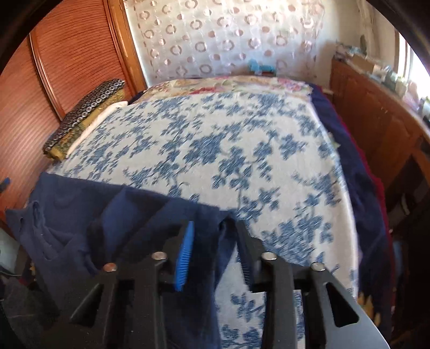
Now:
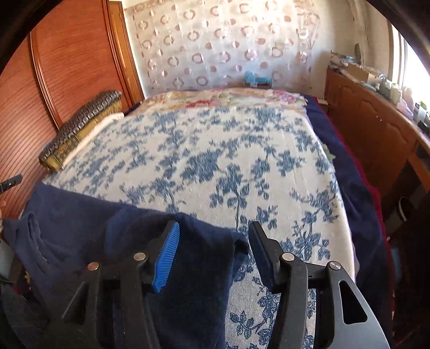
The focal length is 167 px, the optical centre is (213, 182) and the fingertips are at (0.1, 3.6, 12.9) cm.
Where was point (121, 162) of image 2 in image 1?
[125, 147]
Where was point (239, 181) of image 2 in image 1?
[242, 163]
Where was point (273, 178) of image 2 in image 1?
[276, 161]
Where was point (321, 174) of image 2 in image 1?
[324, 159]
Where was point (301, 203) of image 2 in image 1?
[303, 185]
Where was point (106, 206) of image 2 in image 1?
[110, 189]
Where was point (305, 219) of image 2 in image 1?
[307, 201]
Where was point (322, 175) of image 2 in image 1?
[325, 159]
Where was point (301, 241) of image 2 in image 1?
[304, 223]
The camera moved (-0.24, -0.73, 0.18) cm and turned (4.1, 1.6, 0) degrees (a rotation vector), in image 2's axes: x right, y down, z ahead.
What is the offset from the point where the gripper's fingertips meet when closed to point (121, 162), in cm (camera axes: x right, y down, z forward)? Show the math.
Same point in image 1: (125, 147)
Lens distortion: too large to triangulate
Estimated depth: about 26.3 cm
Right of the camera: about -16.3 cm
Down from the camera: about -3.7 cm
Offset = (right, down, depth) - fingertips = (-16.3, -3.7, 26.3) - (0.1, 3.6, 12.9) = (-16.4, -7.3, 13.4) cm
Between the fingers? no
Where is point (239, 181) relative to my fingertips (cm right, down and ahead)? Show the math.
Same point in image 1: (242, 163)
Lens distortion: small
Corrected for the turn = (242, 163) rotated by (-4.1, -1.6, 0) degrees = (237, 175)
Shift in y = 175 - 181 = -6 px, too small to triangulate
Estimated depth: about 20.1 cm
Right of the camera = (x - centre x) * depth / focal length = (239 - 213) * 20.1 / 167 = 3.1 cm
Down from the camera = (y - centre y) * depth / focal length = (181 - 182) * 20.1 / 167 = -0.1 cm
Offset = (right, down, depth) - fingertips = (3.1, -0.1, 20.1) - (0.1, 3.6, 12.9) = (3.0, -3.7, 7.2) cm
Between the fingers? no
